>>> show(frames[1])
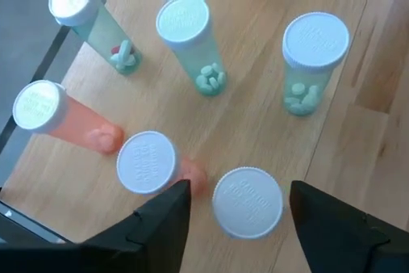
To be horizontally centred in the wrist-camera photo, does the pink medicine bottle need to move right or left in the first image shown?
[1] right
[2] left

1

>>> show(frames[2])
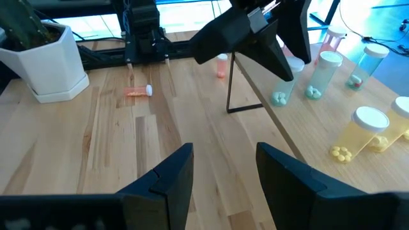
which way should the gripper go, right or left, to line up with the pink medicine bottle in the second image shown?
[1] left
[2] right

2

